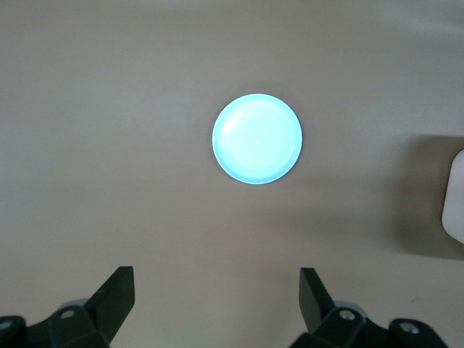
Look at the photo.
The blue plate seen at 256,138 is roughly 7.4 in across.
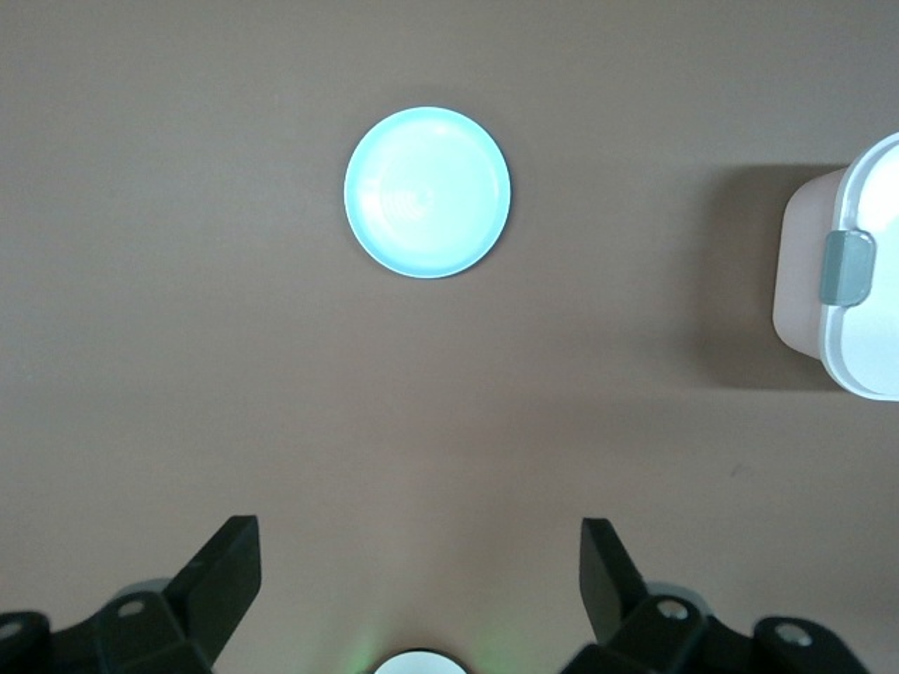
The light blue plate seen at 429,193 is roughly 7.3 in across.
